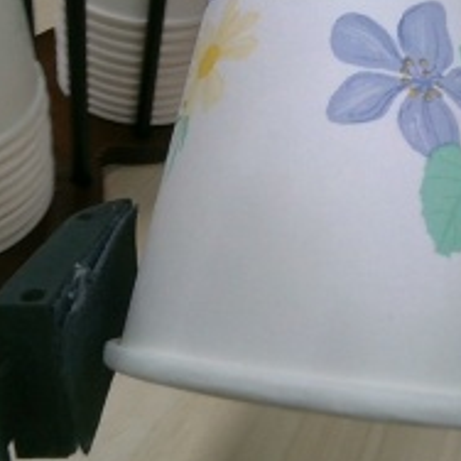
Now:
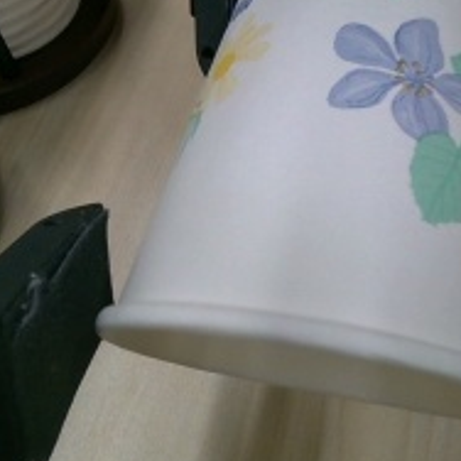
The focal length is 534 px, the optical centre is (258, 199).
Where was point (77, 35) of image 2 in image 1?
hidden
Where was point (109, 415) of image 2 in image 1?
[152, 441]
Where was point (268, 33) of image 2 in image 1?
moved
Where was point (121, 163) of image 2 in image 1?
hidden
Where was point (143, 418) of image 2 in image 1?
[182, 453]
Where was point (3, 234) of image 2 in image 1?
hidden
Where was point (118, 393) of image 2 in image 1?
[165, 424]
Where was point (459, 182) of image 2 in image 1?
moved
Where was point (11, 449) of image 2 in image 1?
on the gripper
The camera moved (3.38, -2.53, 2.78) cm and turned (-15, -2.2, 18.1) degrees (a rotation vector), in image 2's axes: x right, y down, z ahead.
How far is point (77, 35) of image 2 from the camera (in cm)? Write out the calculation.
In image 1: hidden, so can't triangulate
Estimated depth ≈ 20.7 cm
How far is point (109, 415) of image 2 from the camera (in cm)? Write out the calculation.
In image 1: (152, 441)
Lens distortion: small
With the camera's turn undone = (152, 441) rotated by (15, 2.2, -18.1) degrees = (233, 304)
Disparity in x = 233 − 109 = 124 px
Pixels from centre = 233 − 258 = -25 px
Depth = (focal length × move right − pixels from centre × move ahead) ÷ disparity = (534 × 3.38 − (-25) × 2.78) ÷ 124 = (1804.92 − (-69.5)) ÷ 124 = 1874.42 ÷ 124 = 15.1 cm
